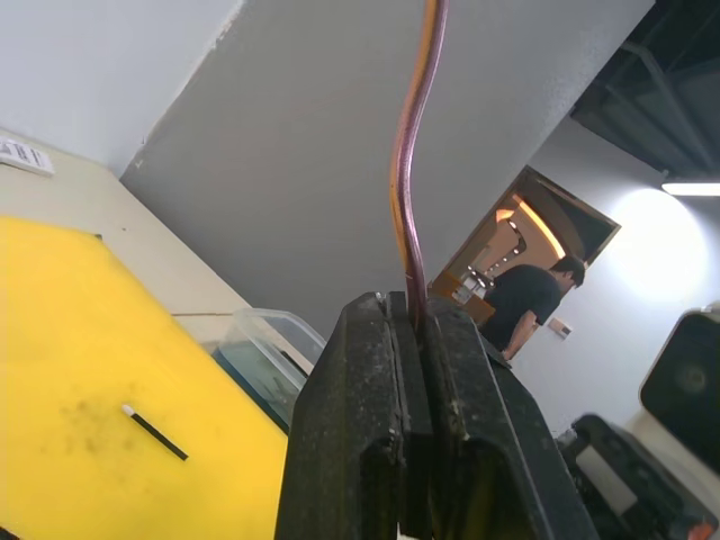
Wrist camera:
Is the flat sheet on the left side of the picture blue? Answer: No, it's yellow.
Tell me the distance from the viewpoint to point (340, 352). I need it in centimeters. Digits only. Answer: 6.8
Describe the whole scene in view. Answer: A black gripper points into a tilted view of a room, with a copper-toned wire or cable rising from between its jaws. On the left is a pale surface with a bright yellow sheet, a thin dark stick with a light tip, and a clear plastic container. In the background, a dark-haired person in a dark top is near a framed opening, and a bright light shines on the wall.
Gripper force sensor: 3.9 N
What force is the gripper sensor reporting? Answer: The gripper sensor is reporting a force of 3.9 N.
Estimate depth: the dark match at pixel (155, 432). I need it in centimeters. Digits only. Answer: 27.1
